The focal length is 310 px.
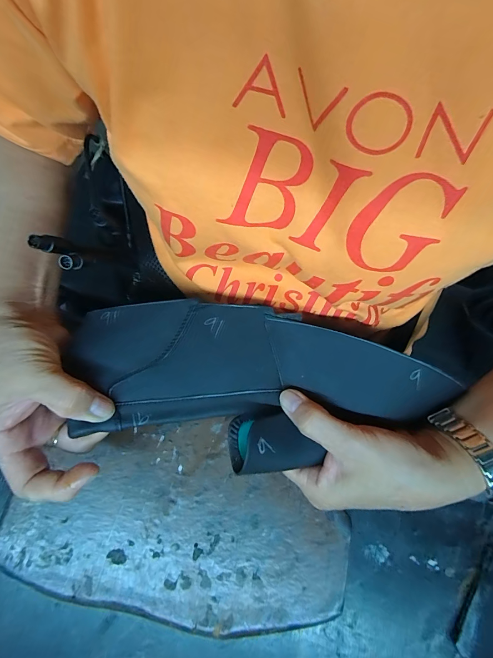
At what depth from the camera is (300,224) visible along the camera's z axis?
18.7 cm

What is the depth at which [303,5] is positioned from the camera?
0.383 feet

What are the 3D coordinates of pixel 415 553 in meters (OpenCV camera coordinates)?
(0.140, 0.186, 0.257)

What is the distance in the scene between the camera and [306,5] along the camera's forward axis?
116mm

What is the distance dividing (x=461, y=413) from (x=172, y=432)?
0.741 feet

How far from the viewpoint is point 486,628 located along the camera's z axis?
23.6 cm

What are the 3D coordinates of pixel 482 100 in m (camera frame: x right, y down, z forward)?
(0.099, -0.096, 0.130)

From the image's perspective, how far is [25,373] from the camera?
0.191 metres

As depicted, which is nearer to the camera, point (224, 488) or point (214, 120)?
point (214, 120)

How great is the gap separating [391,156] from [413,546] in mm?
293

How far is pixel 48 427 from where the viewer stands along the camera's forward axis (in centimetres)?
21.8

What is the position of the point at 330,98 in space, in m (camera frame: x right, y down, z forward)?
(0.036, -0.099, 0.132)

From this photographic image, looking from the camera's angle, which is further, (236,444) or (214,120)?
(236,444)

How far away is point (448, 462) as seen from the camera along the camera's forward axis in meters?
0.196

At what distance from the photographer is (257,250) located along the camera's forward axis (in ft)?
0.698

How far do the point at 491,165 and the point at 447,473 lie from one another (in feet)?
0.569

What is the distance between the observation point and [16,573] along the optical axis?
0.779 feet

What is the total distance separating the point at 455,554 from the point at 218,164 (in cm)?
34.6

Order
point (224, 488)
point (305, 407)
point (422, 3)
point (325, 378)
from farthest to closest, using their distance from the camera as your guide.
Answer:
point (224, 488) → point (325, 378) → point (305, 407) → point (422, 3)

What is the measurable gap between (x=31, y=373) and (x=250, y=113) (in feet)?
0.640

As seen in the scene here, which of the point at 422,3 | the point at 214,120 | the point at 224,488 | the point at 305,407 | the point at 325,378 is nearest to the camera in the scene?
the point at 422,3

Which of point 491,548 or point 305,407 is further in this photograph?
point 491,548

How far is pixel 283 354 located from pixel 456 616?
24.9 cm
